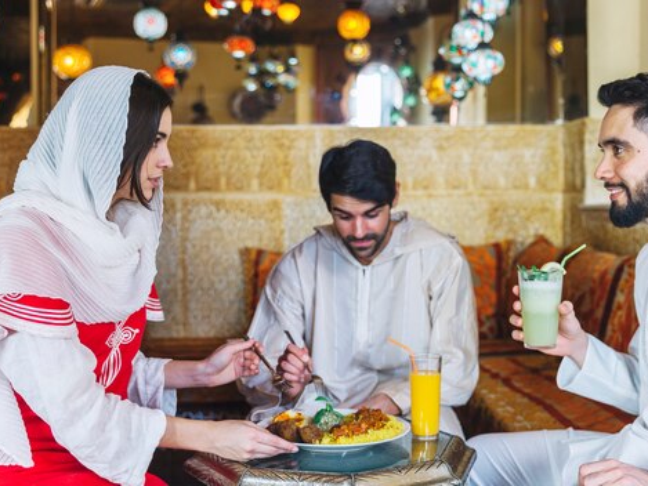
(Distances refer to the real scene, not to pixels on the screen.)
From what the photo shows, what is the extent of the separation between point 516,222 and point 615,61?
110 centimetres

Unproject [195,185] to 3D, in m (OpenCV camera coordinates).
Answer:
(-0.76, -0.34, 5.85)

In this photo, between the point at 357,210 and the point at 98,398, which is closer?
the point at 98,398

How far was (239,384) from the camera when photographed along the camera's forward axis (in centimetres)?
337

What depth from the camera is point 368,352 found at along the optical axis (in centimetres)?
344

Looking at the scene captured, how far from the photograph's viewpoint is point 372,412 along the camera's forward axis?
2.41 meters

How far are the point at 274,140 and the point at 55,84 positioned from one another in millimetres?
1688

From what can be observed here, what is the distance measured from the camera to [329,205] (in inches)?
133

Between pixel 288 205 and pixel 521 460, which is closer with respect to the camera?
pixel 521 460

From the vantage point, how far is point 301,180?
5849 mm

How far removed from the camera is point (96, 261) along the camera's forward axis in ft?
7.15

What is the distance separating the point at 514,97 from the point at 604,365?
4.81 meters

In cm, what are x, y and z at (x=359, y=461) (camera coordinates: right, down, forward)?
(8, 49, 220)

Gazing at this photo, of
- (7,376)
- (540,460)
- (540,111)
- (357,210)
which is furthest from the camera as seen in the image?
(540,111)

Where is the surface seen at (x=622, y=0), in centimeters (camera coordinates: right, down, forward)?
(169, -137, 551)

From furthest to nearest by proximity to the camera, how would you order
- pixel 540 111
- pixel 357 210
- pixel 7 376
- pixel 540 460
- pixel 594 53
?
pixel 540 111, pixel 594 53, pixel 357 210, pixel 540 460, pixel 7 376

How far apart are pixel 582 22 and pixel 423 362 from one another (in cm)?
375

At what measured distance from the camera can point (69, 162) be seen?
6.99 ft

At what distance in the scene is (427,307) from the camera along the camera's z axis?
11.3 ft

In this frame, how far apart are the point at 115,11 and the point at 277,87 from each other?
4.27ft

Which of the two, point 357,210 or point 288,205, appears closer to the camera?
point 357,210

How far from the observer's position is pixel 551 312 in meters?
2.26

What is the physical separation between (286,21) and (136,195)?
16.8ft
